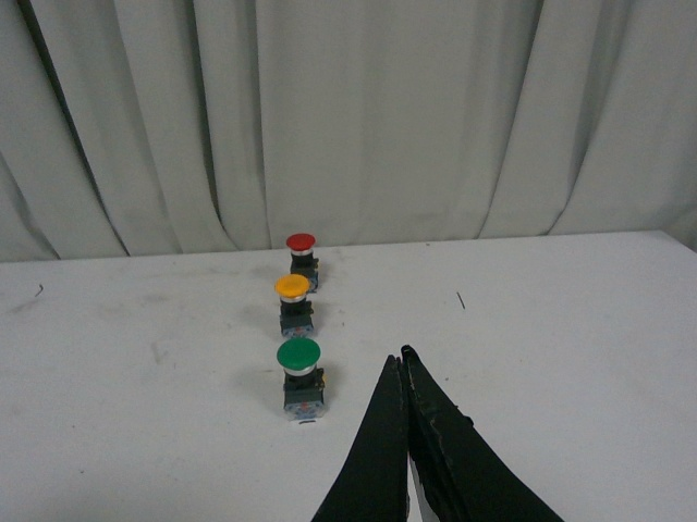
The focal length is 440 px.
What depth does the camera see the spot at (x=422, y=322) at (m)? Its depth is about 0.530 m.
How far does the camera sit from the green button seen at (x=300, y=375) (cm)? 38.0 cm from the camera.
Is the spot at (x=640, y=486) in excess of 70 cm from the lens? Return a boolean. False
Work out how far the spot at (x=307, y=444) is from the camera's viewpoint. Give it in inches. I'd estimate 15.2 in.
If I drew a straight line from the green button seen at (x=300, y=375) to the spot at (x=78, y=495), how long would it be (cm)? They're about 20.3 cm apart.
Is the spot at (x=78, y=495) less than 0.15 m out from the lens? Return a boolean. False
